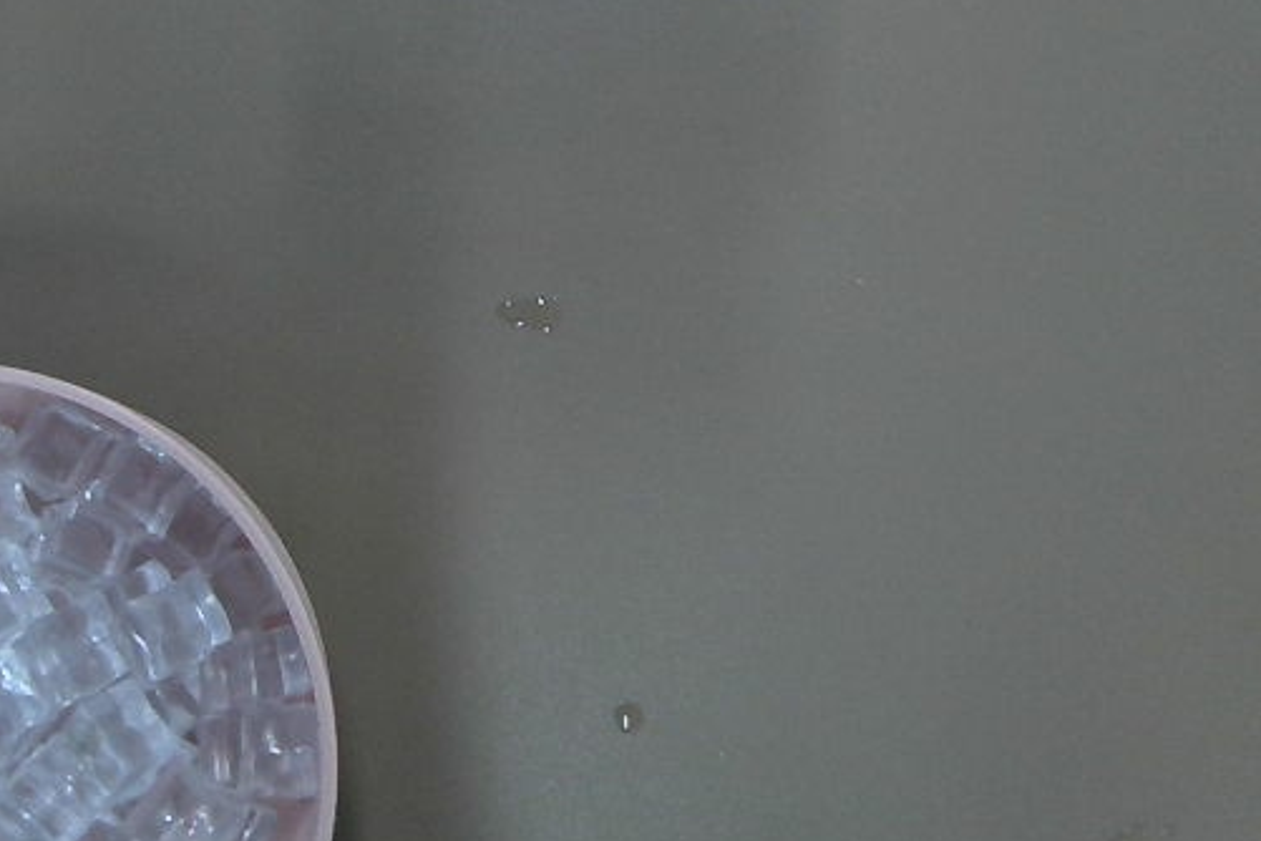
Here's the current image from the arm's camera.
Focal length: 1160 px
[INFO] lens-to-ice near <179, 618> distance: 32.4 cm
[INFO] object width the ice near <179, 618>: 2.5 cm
